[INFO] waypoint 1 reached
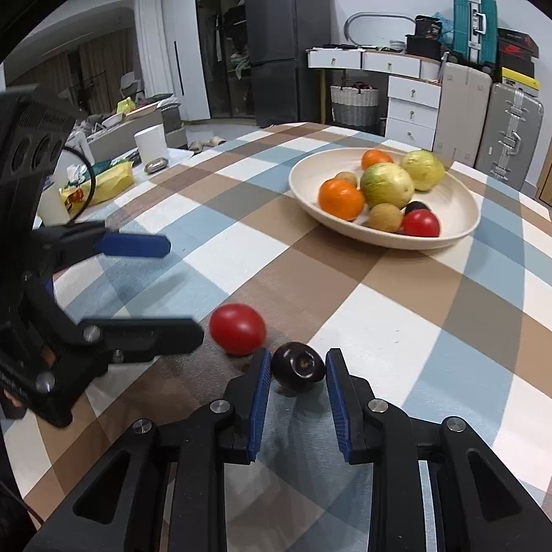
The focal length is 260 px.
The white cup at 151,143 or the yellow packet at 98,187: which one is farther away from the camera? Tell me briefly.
I'd go with the white cup.

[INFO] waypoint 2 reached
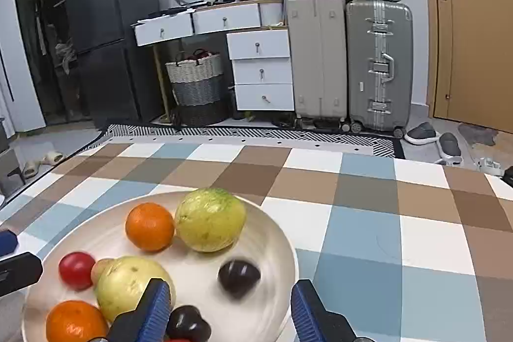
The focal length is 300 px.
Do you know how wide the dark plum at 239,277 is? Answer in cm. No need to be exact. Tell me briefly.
3 cm or so.

